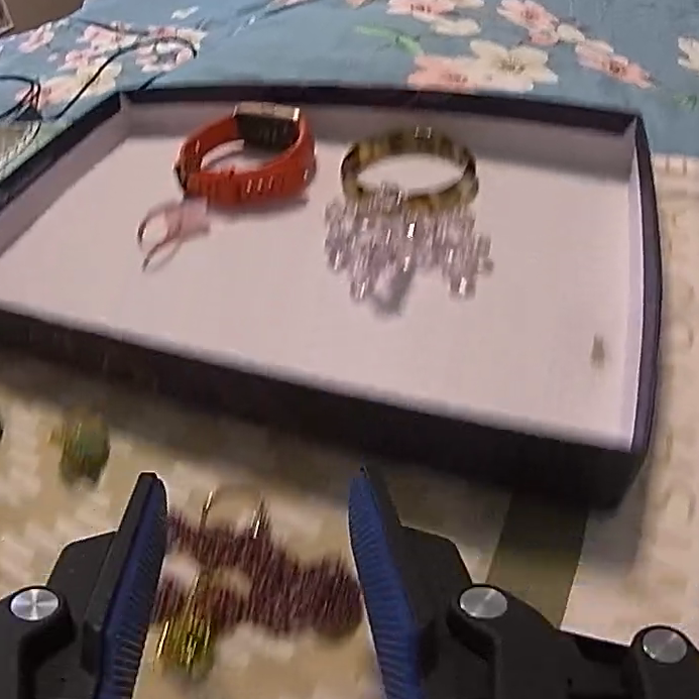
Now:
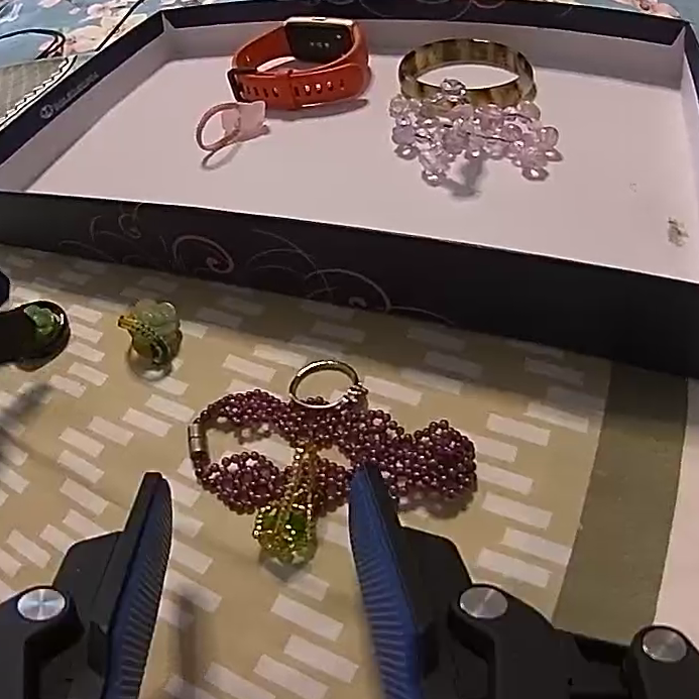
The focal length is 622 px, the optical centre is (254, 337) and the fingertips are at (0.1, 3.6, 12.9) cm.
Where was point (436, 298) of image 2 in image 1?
[341, 431]
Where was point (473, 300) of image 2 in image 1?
[377, 434]
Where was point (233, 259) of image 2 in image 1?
[159, 378]
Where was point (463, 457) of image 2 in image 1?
[349, 594]
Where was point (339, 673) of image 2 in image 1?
out of view
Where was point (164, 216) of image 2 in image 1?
[95, 341]
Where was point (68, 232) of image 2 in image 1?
[10, 333]
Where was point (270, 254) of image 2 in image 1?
[193, 378]
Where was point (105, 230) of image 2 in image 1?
[42, 340]
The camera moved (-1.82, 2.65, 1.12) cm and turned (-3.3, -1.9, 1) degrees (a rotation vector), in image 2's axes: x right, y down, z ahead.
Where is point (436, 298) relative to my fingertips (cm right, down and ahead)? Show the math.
Match in image 1: (341, 431)
Lens distortion: small
Without the rotation = (341, 431) rotated by (3.3, 1.9, -1) degrees = (363, 393)
Disparity in y = 393 - 298 = 95 px
Pixels from centre = 393 - 337 = 56 px
Depth = (focal length * move down - pixels from centre * move ahead) / disparity = (622 * 2.65 - 56 * 1.12) / 95 = (1648.3 - 62.72) / 95 = 1585.58 / 95 = 16.7 cm
Right of the camera = (x - centre x) * depth / focal length = (436 - 254) * 16.7 / 622 = 4.9 cm
Down from the camera = (y - centre y) * depth / focal length = (298 - 337) * 16.7 / 622 = -1.0 cm
Offset = (right, down, depth) - fingertips = (4.9, -1.0, 16.7) - (0.1, 3.6, 12.9) = (4.8, -4.6, 3.8) cm
Between the fingers? no
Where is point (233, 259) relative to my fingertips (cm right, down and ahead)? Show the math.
Match in image 1: (159, 378)
Lens distortion: small
Without the rotation = (159, 378) rotated by (3.3, 1.9, -1) degrees = (181, 343)
Disparity in y = 343 - 259 = 84 px
Pixels from centre = 343 - 337 = 6 px
Depth = (focal length * move down - pixels from centre * move ahead) / disparity = (622 * 2.65 - 6 * 1.12) / 84 = (1648.3 - 6.72) / 84 = 1641.58 / 84 = 19.5 cm
Right of the camera = (x - centre x) * depth / focal length = (233 - 254) * 19.5 / 622 = -0.7 cm
Down from the camera = (y - centre y) * depth / focal length = (259 - 337) * 19.5 / 622 = -2.4 cm
Offset = (right, down, depth) - fingertips = (-0.7, -2.4, 19.5) - (0.1, 3.6, 12.9) = (-0.8, -6.0, 6.6) cm
Between the fingers? no
